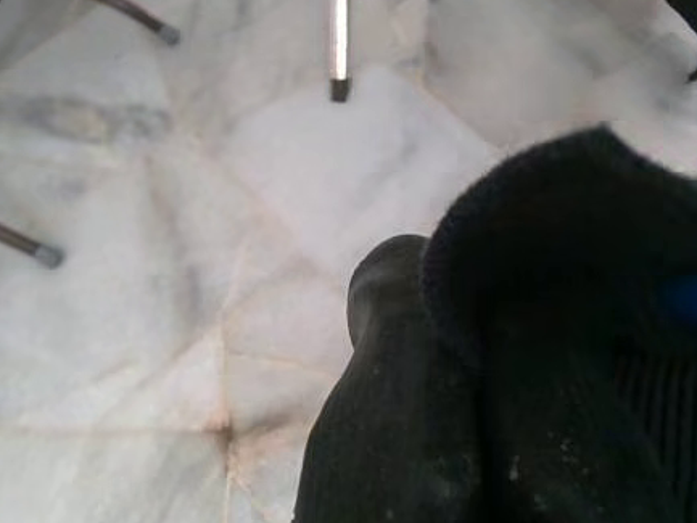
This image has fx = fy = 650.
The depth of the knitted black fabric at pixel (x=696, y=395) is 8.6 cm.
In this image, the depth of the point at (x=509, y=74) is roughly 89.5 cm.
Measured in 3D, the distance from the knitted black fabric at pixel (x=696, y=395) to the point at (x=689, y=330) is 0.9 cm.
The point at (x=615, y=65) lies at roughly 87.4 cm from the camera.
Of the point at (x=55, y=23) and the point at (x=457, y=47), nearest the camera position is the point at (x=457, y=47).
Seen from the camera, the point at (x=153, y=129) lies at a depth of 95.6 cm.
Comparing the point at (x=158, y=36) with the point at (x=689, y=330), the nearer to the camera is the point at (x=689, y=330).
